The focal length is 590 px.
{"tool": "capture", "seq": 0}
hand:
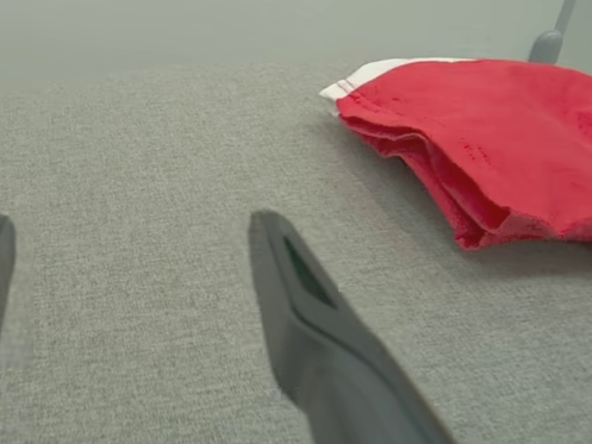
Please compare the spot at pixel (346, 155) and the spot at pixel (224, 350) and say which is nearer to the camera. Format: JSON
{"estimate": "spot at pixel (224, 350)"}
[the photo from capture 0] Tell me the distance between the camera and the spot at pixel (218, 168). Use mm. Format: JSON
{"estimate_mm": 326}
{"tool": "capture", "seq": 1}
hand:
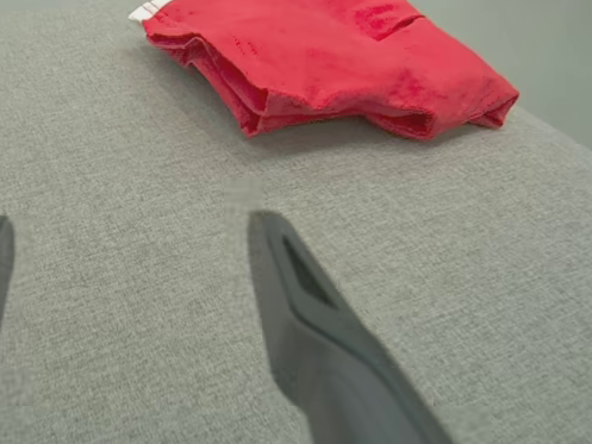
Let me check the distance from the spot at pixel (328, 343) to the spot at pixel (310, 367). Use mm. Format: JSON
{"estimate_mm": 5}
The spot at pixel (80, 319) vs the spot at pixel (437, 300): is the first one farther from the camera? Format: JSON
{"estimate": false}
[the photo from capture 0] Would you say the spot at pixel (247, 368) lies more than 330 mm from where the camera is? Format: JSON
{"estimate": false}
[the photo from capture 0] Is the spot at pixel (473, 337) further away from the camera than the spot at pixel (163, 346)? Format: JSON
{"estimate": true}
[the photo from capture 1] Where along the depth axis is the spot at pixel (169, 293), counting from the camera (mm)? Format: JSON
{"estimate_mm": 221}
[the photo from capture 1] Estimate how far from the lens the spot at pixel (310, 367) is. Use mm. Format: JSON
{"estimate_mm": 85}
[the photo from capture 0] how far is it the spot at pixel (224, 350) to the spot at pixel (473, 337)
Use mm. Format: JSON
{"estimate_mm": 97}
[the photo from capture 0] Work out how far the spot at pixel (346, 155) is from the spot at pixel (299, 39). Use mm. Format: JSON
{"estimate_mm": 509}
